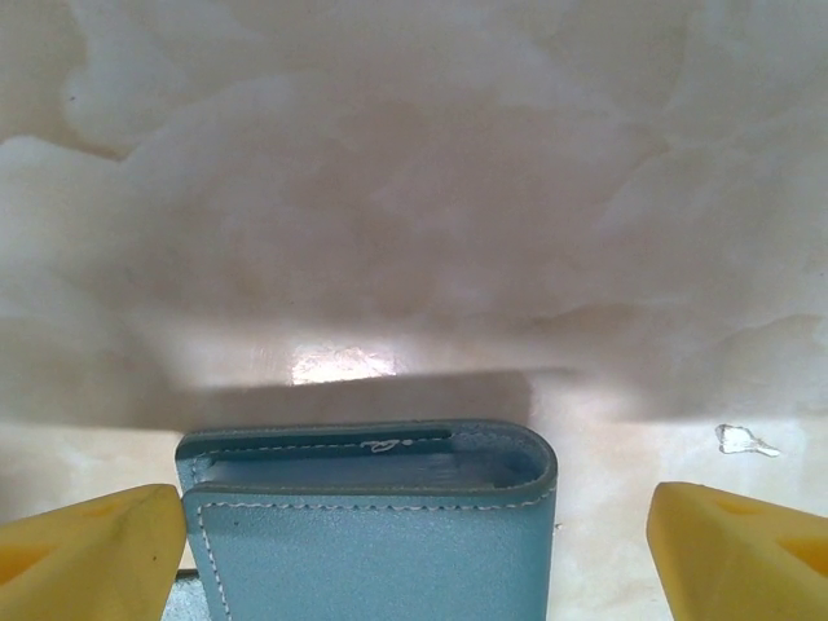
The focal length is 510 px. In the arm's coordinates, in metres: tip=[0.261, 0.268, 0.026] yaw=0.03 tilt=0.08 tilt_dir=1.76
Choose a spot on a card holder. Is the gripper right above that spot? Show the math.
Card holder: at (395, 520)
Going straight down, the gripper lands at: (417, 508)
Offset right in the image ≈ -0.004 m
Offset up in the image ≈ -0.002 m
Image right, in the arm's axes = (cos(yaw), sin(yaw)) = (cos(0.03), sin(0.03)) = (1.000, 0.030)
Image up, in the arm's axes = (-sin(yaw), cos(yaw)) = (-0.030, 1.000)
Move = offset right × image right + offset up × image up = -0.004 × (1.000, 0.030) + (-0.002) × (-0.030, 1.000) = (-0.004, -0.002) m
Goal = tip + move = (0.261, 0.268) + (-0.004, -0.002) = (0.257, 0.266) m
Distance to move = √((-0.004)² + (-0.002)²) = 0.004 m
Lined up (within 0.02 m)? 0.004 < 0.02, so yes
